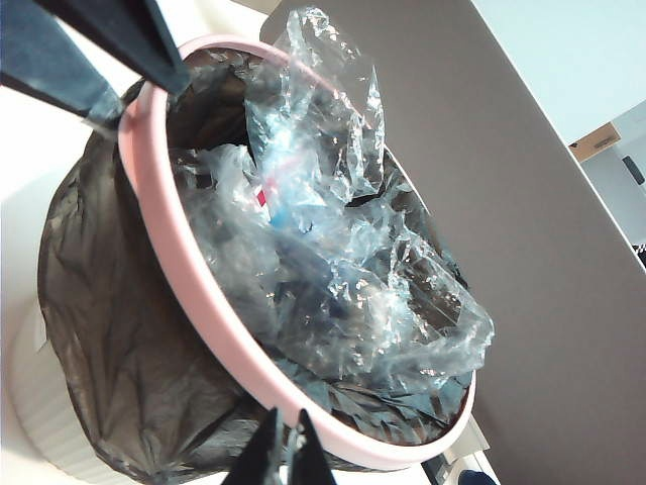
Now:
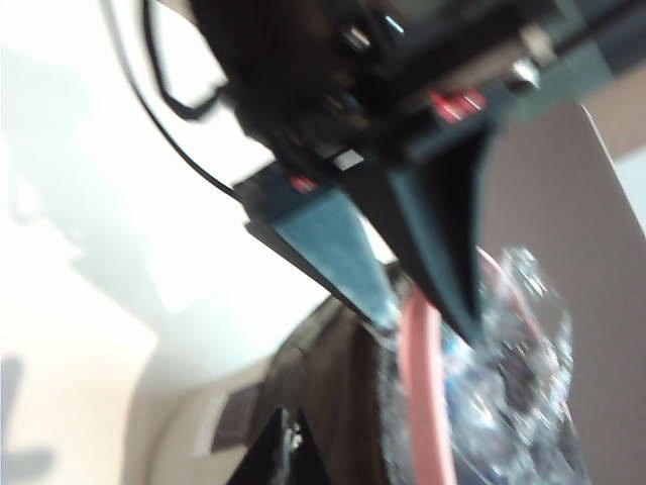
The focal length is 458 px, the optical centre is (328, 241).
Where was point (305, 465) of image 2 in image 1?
on the gripper
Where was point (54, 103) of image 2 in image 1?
out of view
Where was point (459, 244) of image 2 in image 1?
moved
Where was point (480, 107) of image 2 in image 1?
out of view
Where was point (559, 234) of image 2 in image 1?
[401, 41]
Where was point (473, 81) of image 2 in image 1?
out of view
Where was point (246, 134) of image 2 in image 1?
out of view
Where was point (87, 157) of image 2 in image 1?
out of view
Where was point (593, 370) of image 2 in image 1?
[455, 164]
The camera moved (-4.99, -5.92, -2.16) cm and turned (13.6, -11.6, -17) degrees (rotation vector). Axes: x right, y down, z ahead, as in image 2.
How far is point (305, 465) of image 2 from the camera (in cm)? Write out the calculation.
Match in image 1: it moves with the camera, so can't triangulate
Estimated depth ≈ 8.1 cm
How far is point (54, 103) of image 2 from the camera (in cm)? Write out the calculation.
Match in image 1: out of view, so can't triangulate
Estimated depth ≈ 43.4 cm
